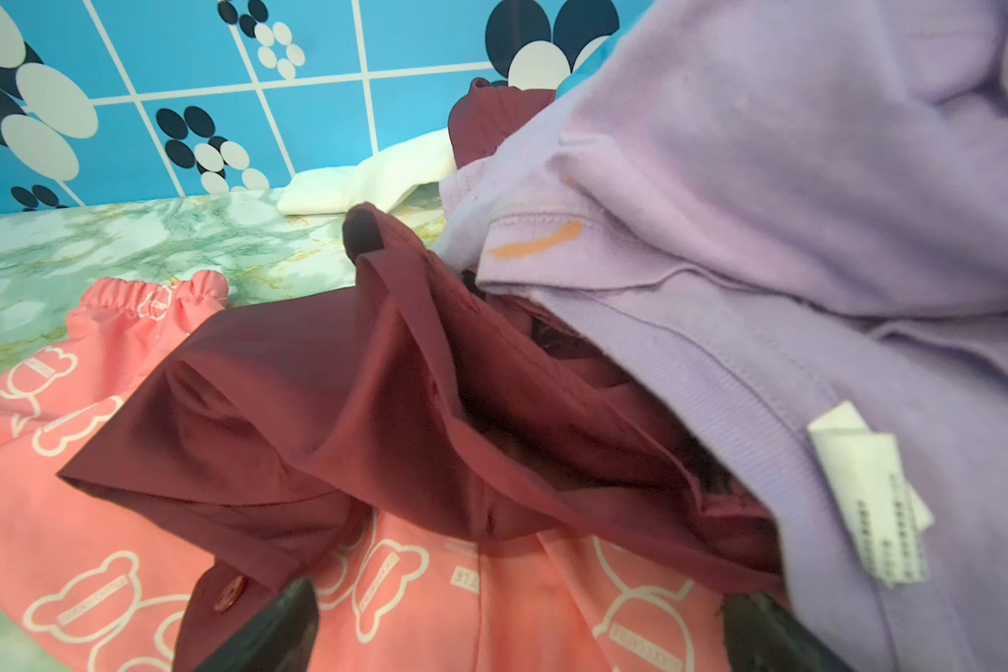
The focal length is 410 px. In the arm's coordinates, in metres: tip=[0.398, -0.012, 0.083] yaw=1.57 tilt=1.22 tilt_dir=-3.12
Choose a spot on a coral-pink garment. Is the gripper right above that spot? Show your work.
Coral-pink garment: pixel (541, 638)
Spot straight below the gripper: (520, 647)
Error right in the image ≈ 0.006 m
Error up in the image ≈ 0.002 m
Image right, in the arm's axes = (cos(yaw), sin(yaw)) = (cos(1.57), sin(1.57)) = (0.001, 1.000)
Image up, in the arm's axes = (-sin(yaw), cos(yaw)) = (-1.000, 0.001)
Move = error right × image right + error up × image up = 0.006 × (0.001, 1.000) + 0.002 × (-1.000, 0.001) = (-0.002, 0.006) m
New position = tip + move = (0.398, -0.012) + (-0.002, 0.006) = (0.396, -0.006) m
Distance to move = √((-0.002)² + 0.006²) = 0.006 m
Lined up (within 0.02 m)? 0.006 < 0.02, so yes
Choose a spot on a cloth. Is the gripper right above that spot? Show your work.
Cloth: pixel (90, 578)
Spot straight below the gripper: (520, 647)
Error right in the image ≈ -0.168 m
Error up in the image ≈ 0.026 m
Image right, in the arm's axes = (cos(yaw), sin(yaw)) = (cos(1.57), sin(1.57)) = (0.001, 1.000)
Image up, in the arm's axes = (-sin(yaw), cos(yaw)) = (-1.000, 0.001)
Move = error right × image right + error up × image up = -0.168 × (0.001, 1.000) + 0.026 × (-1.000, 0.001) = (-0.026, -0.168) m
New position = tip + move = (0.398, -0.012) + (-0.026, -0.168) = (0.372, -0.180) m
Distance to move = √((-0.026)² + (-0.168)²) = 0.170 m
Lined up (within 0.02 m)? 0.170 ≥ 0.02, so no
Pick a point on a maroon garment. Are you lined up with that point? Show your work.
Maroon garment: pixel (408, 397)
Spot straight below the gripper: (520, 647)
Error right in the image ≈ -0.030 m
Error up in the image ≈ 0.049 m
Image right, in the arm's axes = (cos(yaw), sin(yaw)) = (cos(1.57), sin(1.57)) = (0.001, 1.000)
Image up, in the arm's axes = (-sin(yaw), cos(yaw)) = (-1.000, 0.001)
Move = error right × image right + error up × image up = -0.030 × (0.001, 1.000) + 0.049 × (-1.000, 0.001) = (-0.049, -0.030) m
New position = tip + move = (0.398, -0.012) + (-0.049, -0.030) = (0.349, -0.042) m
Distance to move = √((-0.049)² + (-0.030)²) = 0.057 m
Lined up (within 0.02 m)? 0.057 ≥ 0.02, so no
